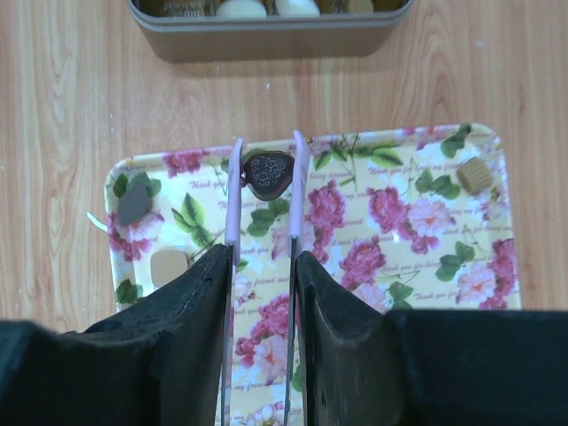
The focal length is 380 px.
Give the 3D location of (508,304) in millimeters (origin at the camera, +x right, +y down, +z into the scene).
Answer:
(176, 72, 299)

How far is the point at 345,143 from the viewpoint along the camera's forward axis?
284 mm

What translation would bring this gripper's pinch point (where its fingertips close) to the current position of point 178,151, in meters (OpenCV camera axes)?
(-0.067, -0.061, 0.122)

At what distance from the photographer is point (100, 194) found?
0.917 feet

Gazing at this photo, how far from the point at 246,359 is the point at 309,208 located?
12.3cm

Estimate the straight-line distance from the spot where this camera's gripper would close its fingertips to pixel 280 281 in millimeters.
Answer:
141

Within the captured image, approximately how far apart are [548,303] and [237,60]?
12.41 inches

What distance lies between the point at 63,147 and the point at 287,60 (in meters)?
0.180

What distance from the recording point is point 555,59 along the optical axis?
1.025 feet

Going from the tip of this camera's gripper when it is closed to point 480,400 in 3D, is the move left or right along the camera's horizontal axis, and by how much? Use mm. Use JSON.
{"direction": "right", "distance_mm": 24}

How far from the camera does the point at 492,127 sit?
30.7cm

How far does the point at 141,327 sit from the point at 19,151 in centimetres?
26.7

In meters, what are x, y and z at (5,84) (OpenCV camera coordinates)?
(-0.205, -0.094, 0.274)

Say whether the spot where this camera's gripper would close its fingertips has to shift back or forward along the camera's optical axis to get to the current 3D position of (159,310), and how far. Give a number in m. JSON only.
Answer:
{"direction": "back", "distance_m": 0.062}

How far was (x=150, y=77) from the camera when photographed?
28.3cm

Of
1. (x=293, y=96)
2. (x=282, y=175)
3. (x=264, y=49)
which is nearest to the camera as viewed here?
(x=282, y=175)

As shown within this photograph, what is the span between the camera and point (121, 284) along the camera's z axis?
26.7 centimetres

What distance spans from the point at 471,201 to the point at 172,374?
286mm

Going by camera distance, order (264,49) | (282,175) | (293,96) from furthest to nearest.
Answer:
(293,96) > (264,49) > (282,175)

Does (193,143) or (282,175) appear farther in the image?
(193,143)

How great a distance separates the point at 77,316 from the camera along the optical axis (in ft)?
0.908

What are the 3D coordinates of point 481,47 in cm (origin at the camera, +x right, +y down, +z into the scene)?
(15.9, -13.4, 30.7)

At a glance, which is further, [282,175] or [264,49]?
[264,49]

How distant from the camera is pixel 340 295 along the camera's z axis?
9.6cm

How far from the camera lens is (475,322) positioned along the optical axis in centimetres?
3.4

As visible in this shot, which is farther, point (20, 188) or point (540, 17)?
point (540, 17)

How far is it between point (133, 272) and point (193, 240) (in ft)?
0.161
